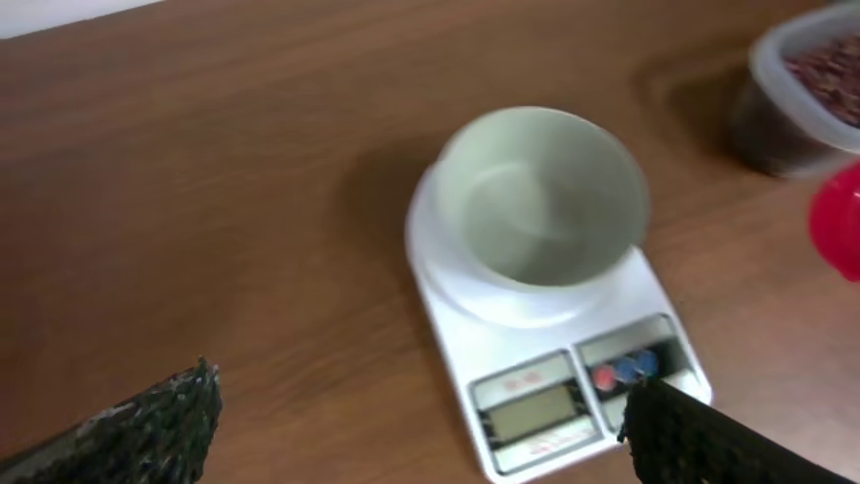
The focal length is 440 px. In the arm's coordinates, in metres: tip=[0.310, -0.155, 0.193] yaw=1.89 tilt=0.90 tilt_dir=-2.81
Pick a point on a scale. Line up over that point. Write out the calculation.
Scale: at (547, 351)
Where the gripper would land: (432, 431)
Gap right in the image ≈ 0.072 m
Gap up in the image ≈ 0.047 m
Image right, in the arm's axes = (cos(yaw), sin(yaw)) = (cos(1.89), sin(1.89)) = (-0.314, 0.949)
Image up, in the arm's axes = (-sin(yaw), cos(yaw)) = (-0.949, -0.314)
Move = gap right × image right + gap up × image up = 0.072 × (-0.314, 0.949) + 0.047 × (-0.949, -0.314) = (-0.067, 0.054) m
New position = tip + move = (0.310, -0.155) + (-0.067, 0.054) = (0.243, -0.101) m
Distance to move = √((-0.067)² + 0.054²) = 0.086 m
Already lined up (within 0.02 m)? 0.086 ≥ 0.02, so no
